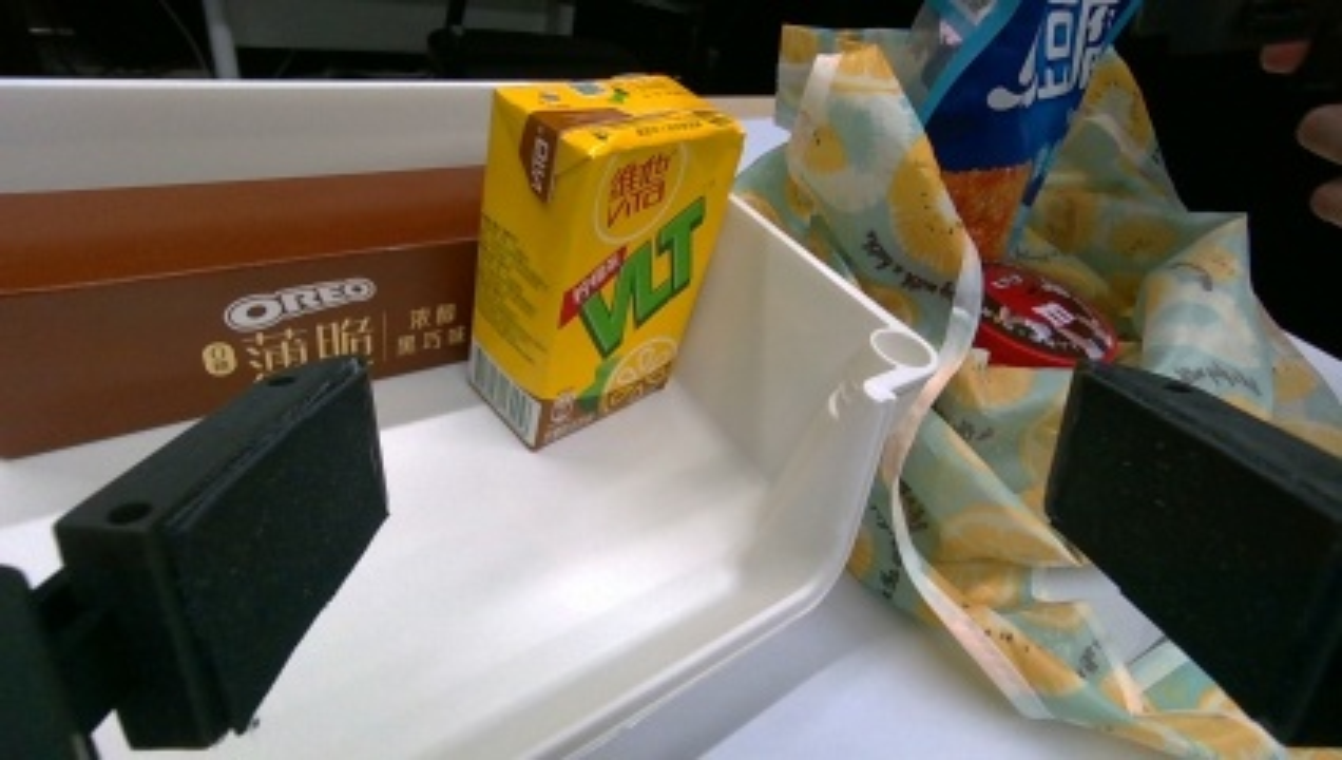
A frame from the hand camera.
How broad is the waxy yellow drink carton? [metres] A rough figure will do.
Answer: roughly 0.07 metres
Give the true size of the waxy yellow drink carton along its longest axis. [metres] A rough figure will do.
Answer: 0.11 metres end to end.
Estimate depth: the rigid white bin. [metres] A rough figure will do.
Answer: About 0.20 metres from the camera.
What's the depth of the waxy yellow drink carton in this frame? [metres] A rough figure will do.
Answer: It's 0.20 metres away.
